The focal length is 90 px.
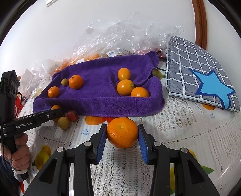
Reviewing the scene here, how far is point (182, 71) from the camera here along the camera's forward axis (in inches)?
7.98

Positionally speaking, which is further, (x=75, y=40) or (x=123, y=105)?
(x=75, y=40)

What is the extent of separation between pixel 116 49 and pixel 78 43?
0.21 m

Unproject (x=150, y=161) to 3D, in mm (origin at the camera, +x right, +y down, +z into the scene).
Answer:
(23, 47, 62)

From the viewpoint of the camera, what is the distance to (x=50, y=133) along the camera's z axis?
151 millimetres

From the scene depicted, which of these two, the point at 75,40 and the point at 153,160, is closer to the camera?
the point at 153,160

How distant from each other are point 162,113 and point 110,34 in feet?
1.29

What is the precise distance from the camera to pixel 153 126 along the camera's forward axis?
0.450 ft

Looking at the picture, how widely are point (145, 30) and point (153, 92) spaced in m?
0.25

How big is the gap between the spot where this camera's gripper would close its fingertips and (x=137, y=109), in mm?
36

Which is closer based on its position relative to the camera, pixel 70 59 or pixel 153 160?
pixel 153 160

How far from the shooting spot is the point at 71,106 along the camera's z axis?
0.543 ft

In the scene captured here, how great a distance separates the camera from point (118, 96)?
187mm

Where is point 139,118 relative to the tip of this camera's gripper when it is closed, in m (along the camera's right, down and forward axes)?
(0.028, -0.010, 0.024)

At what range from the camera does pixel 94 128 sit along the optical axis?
0.502 ft

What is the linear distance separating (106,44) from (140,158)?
42.4 centimetres

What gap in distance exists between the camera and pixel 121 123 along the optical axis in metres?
0.11

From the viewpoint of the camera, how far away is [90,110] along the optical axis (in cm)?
16.2

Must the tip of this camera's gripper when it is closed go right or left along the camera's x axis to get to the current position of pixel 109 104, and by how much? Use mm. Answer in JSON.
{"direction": "left", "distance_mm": 21}

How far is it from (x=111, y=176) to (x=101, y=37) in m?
0.48

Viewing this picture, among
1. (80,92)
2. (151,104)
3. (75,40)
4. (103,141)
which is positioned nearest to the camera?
(103,141)

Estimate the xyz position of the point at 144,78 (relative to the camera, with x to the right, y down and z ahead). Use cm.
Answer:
(5.3, -5.8, 21.3)

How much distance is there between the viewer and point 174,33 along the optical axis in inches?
9.00

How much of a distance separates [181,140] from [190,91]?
9.6 centimetres

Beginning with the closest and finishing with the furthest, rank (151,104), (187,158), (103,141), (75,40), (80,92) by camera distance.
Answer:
(187,158) < (103,141) < (151,104) < (80,92) < (75,40)

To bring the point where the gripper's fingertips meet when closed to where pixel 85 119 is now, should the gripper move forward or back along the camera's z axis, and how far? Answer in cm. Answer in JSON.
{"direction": "forward", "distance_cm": 3.8}

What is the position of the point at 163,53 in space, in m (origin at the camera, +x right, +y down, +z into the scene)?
(0.142, -0.167, 0.263)
